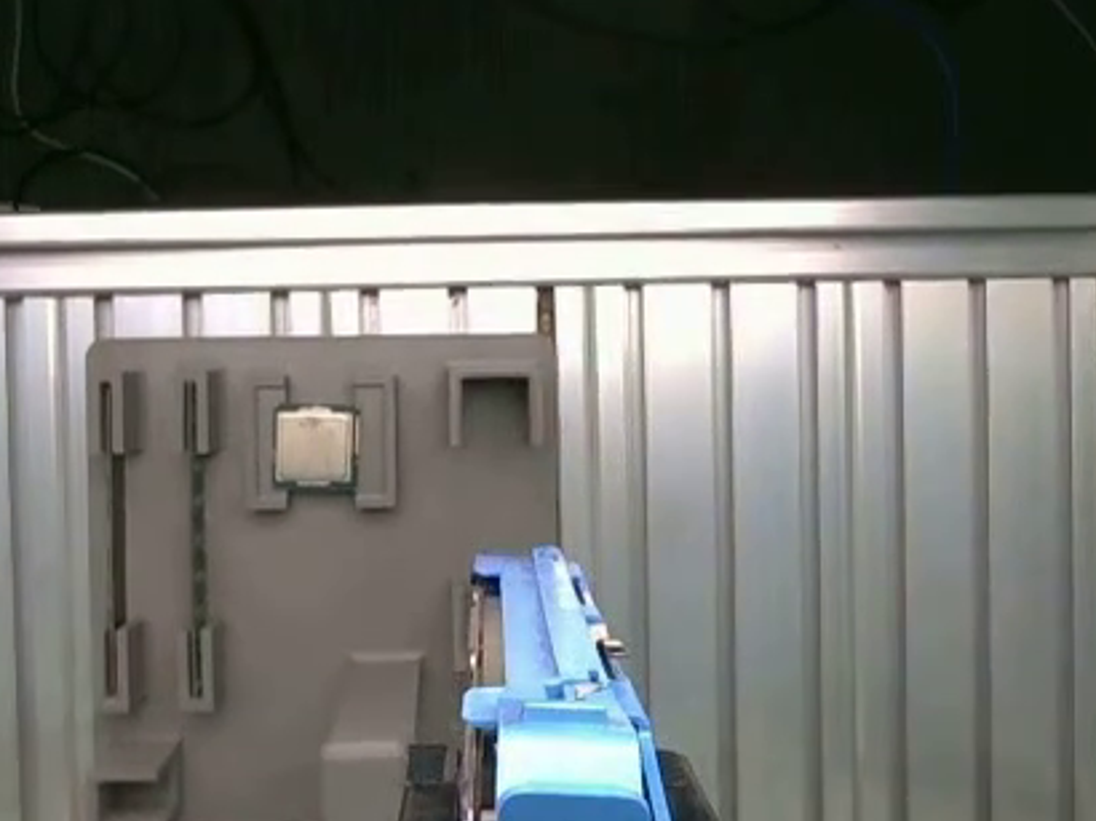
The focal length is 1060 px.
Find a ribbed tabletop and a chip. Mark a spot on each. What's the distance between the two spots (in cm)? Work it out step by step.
Ribbed tabletop: at (971, 536), depth ~ 48.5 cm
Chip: at (316, 442), depth ~ 45.6 cm
Difference across the image ~ 30.0 cm
Depth difference = 48.5 - 45.6 = 2.9 cm
Straight-line distance = sqrt(difference across the image**2 + depth difference**2) = sqrt(30.0**2 + 2.9**2) = 30.1 cm
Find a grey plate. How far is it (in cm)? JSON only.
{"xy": [316, 616], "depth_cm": 46.8}
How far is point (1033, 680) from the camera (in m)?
0.486
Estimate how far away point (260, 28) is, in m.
1.295
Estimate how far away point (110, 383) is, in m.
0.444
